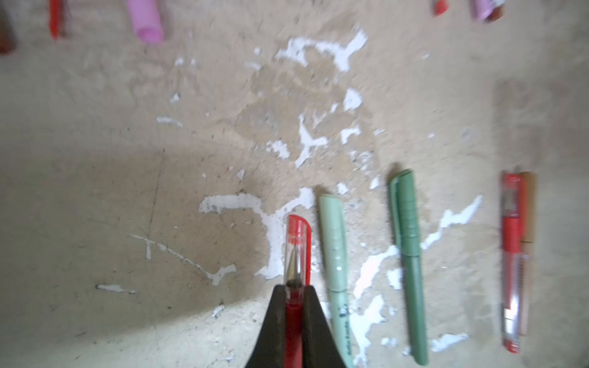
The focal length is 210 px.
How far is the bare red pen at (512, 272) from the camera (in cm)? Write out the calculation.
Actual size ≈ 14.9 cm
Opposite edges: (512, 174), (512, 352)
Size in the image = 352 - 174 = 178 px
Depth = focal length * actual size / size in the image = 210 * 14.9 / 178 = 17.6 cm
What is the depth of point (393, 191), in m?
0.149
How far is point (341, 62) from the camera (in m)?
0.145
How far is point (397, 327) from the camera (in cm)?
15.7
